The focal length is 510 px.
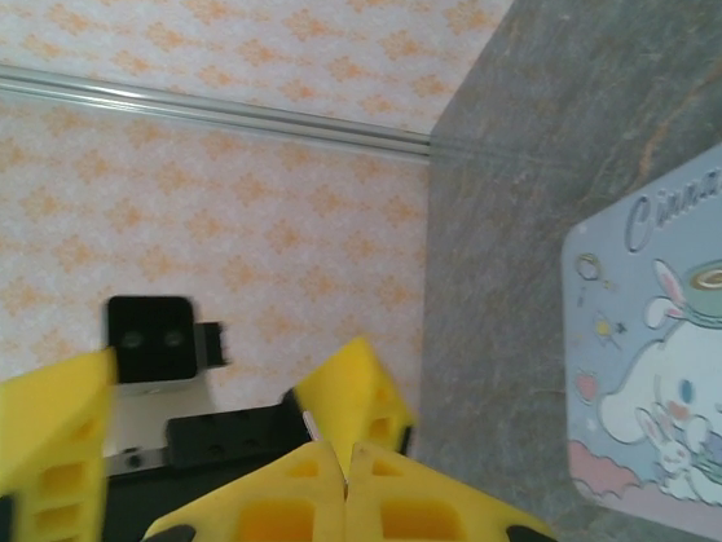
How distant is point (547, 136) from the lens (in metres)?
0.44

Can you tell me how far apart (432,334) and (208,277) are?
0.35 meters

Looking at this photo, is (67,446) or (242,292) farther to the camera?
(242,292)

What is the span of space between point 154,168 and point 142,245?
12.7 cm

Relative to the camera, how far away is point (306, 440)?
213 millimetres

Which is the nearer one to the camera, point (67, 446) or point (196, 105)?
point (67, 446)

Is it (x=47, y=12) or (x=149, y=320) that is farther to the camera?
(x=47, y=12)

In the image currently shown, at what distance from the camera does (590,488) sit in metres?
0.22

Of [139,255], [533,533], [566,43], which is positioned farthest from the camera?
[139,255]

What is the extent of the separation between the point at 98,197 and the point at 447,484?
826 mm

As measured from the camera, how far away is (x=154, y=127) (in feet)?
2.67

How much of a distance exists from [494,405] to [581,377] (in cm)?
26.0

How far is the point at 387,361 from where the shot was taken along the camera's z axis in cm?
79.7

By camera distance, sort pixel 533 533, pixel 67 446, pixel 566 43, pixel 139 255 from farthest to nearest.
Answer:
pixel 139 255, pixel 566 43, pixel 67 446, pixel 533 533

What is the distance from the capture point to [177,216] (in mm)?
788

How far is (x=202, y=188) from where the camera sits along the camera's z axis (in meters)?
0.81

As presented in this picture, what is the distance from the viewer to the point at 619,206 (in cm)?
22.3

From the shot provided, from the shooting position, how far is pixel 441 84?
0.73 meters

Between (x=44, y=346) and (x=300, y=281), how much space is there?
15.02 inches

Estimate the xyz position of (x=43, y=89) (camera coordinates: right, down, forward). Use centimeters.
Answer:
(-49.3, -28.1, 77.0)

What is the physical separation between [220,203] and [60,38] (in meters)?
0.31

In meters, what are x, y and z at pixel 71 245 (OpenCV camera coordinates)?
(-0.436, -0.039, 0.748)

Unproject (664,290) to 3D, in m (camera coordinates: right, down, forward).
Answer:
(0.114, 0.007, 0.191)
